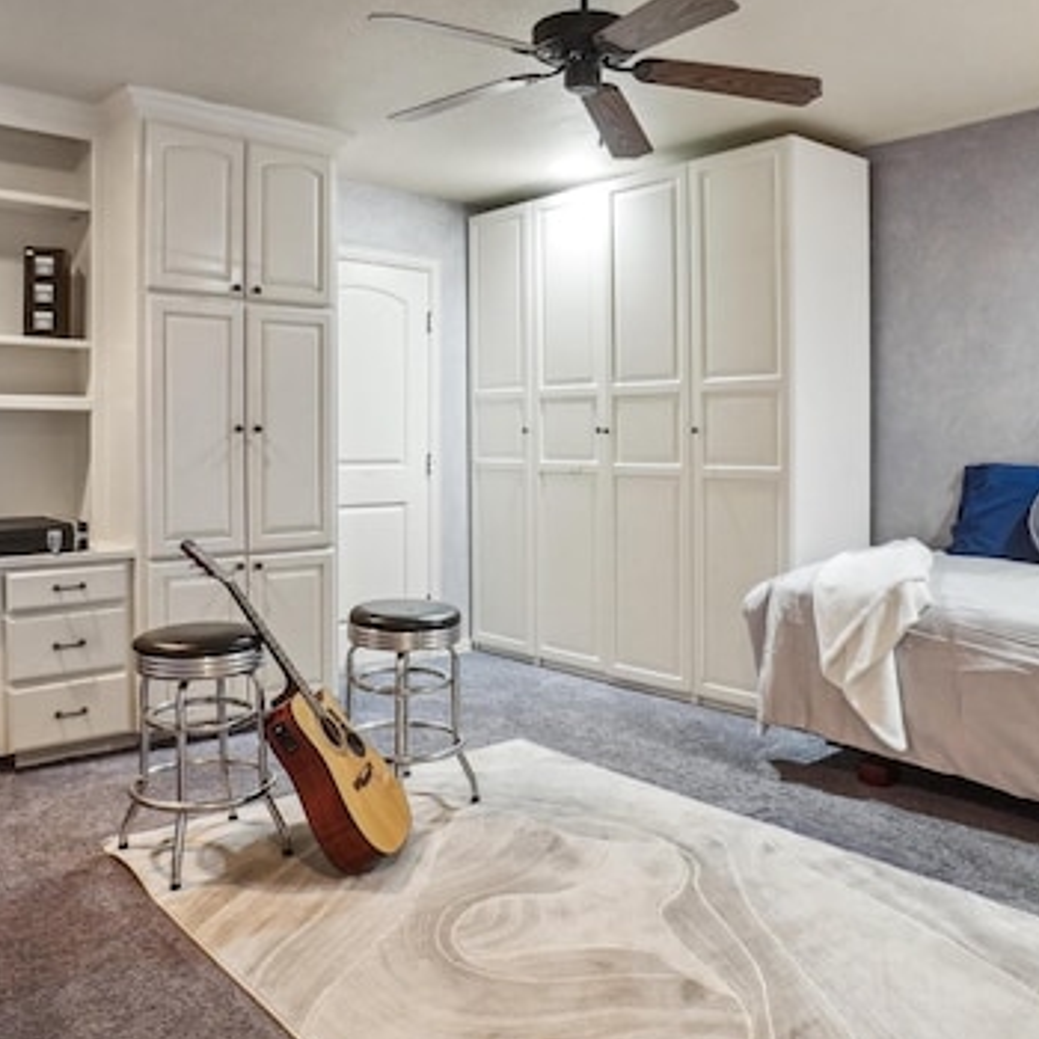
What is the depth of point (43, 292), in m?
3.750
